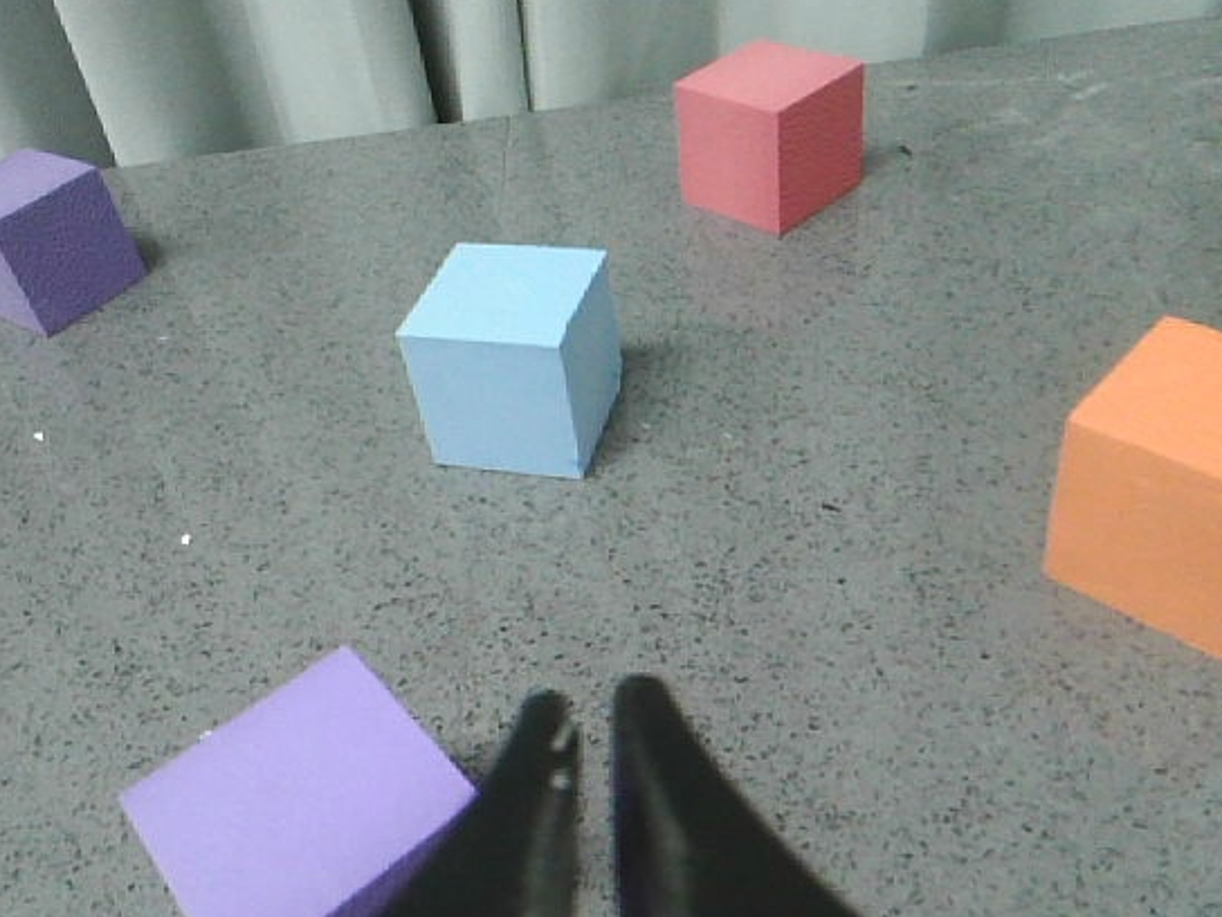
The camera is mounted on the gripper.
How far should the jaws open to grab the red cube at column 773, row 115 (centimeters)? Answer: 8.4cm
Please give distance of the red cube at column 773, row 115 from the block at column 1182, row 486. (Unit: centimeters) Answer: 25.3cm
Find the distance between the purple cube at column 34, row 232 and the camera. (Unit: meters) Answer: 0.506m
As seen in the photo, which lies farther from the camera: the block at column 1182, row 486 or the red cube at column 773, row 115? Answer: the red cube
